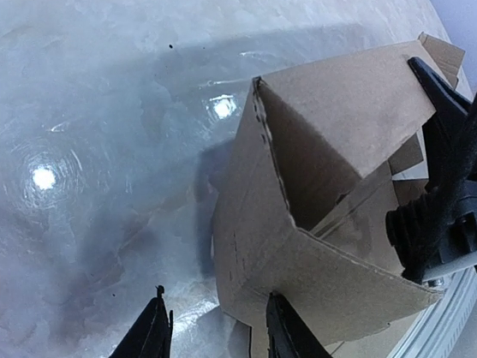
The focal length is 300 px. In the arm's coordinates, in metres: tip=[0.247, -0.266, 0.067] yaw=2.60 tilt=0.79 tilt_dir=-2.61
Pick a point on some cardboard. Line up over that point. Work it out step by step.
Cardboard: pixel (307, 196)
Where the gripper would land: (166, 280)
Error right in the picture ≈ 0.026 m
Error up in the picture ≈ 0.037 m
Picture right, in the arm's axes = (cos(yaw), sin(yaw)) = (cos(2.60), sin(2.60)) = (-0.857, 0.516)
Picture up, in the arm's axes = (-sin(yaw), cos(yaw)) = (-0.516, -0.857)
Move = error right * picture right + error up * picture up = 0.026 * (-0.857, 0.516) + 0.037 * (-0.516, -0.857) = (-0.041, -0.018) m
Target = tip + move = (0.247, -0.266) + (-0.041, -0.018) = (0.206, -0.284) m
Distance to move = sqrt((-0.041)^2 + (-0.018)^2) = 0.045 m
Lined up to begin with (within 0.02 m)? 0.045 >= 0.02, so no
